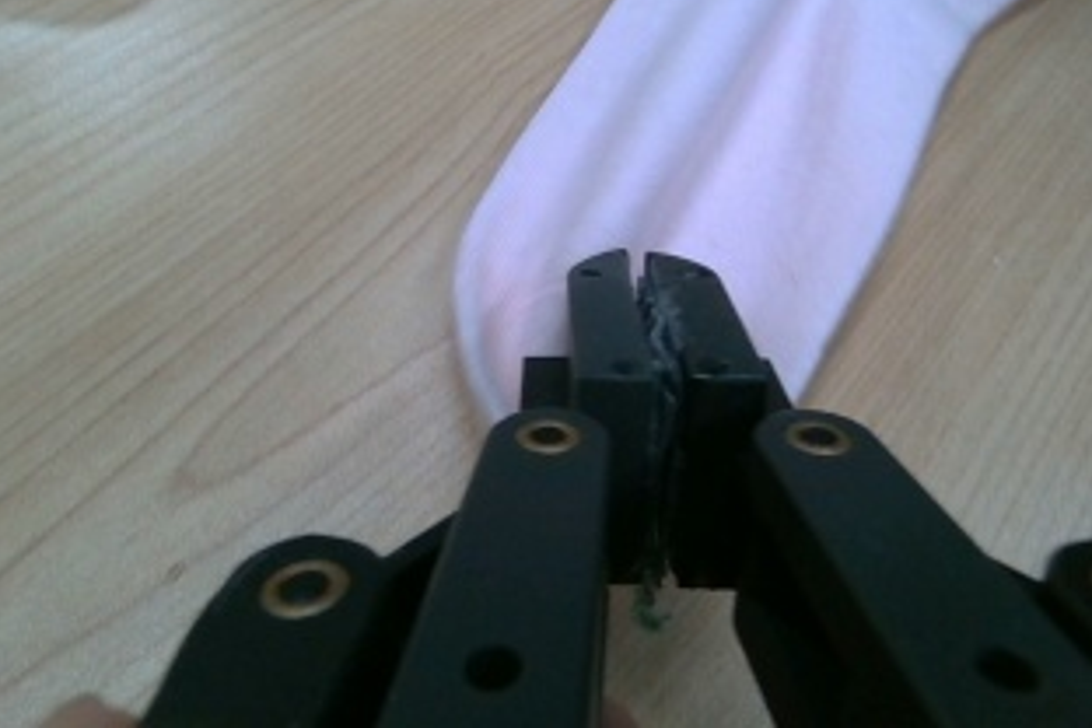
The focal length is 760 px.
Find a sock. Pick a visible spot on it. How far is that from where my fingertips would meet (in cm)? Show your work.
Where the fingertips would meet: pixel (625, 358), depth ≈ 11.4 cm
Sock: pixel (771, 99), depth ≈ 13.8 cm
Forward = object depth - fingertip depth = 13.8 - 11.4 = 2.4 cm
Right of the fingertips ≈ 2.9 cm
Down from the fingertips ≈ -4.6 cm
Straight-line distance = √(forward² + right² + down²) = √(2.4² + 2.9² + (-4.6)²) = 5.9 cm
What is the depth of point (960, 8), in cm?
15.8
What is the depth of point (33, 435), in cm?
9.9
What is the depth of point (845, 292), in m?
0.122
